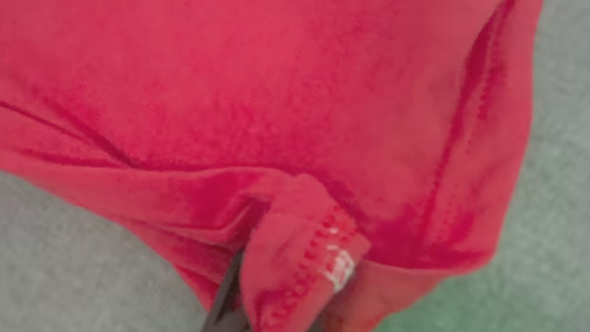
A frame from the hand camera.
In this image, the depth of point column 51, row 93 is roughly 100 millimeters.
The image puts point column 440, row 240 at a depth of 100 millimeters.
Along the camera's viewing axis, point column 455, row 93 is 105 millimeters out.
